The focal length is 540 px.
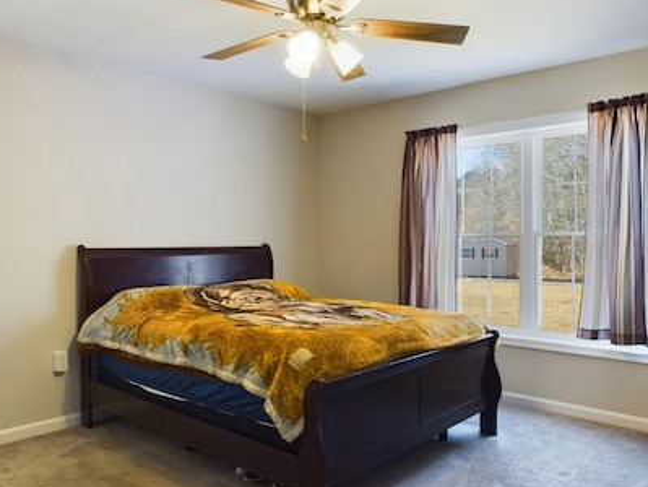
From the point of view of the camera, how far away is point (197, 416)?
2853 millimetres

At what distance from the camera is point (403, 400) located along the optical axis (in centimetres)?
270

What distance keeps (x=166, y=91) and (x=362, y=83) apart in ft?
5.00

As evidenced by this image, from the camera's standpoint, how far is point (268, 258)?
4866 millimetres

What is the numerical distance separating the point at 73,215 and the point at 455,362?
270cm

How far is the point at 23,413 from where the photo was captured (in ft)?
11.8

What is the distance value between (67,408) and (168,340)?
1.31 metres

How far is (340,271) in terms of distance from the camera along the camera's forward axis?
5.25 metres

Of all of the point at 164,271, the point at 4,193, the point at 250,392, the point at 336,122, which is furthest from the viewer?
the point at 336,122

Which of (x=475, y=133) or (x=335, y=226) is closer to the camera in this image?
(x=475, y=133)

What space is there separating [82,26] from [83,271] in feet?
5.11

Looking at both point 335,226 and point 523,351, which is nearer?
point 523,351

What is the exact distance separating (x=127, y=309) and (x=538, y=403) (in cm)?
295

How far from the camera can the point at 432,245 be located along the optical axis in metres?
4.36

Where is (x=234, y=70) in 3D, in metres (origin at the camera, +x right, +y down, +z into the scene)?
(-0.65, -1.27, 4.05)

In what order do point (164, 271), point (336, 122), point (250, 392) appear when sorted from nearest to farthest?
point (250, 392) < point (164, 271) < point (336, 122)

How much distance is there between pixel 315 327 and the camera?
282 cm

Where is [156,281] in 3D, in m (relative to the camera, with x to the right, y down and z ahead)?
(-1.22, 0.28, 4.07)

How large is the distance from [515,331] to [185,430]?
252cm

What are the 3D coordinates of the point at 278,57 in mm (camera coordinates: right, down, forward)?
(-302, -1275, 3747)

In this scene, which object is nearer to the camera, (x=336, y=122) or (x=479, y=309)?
(x=479, y=309)

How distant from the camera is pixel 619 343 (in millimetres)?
3337

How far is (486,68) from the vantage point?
387 centimetres
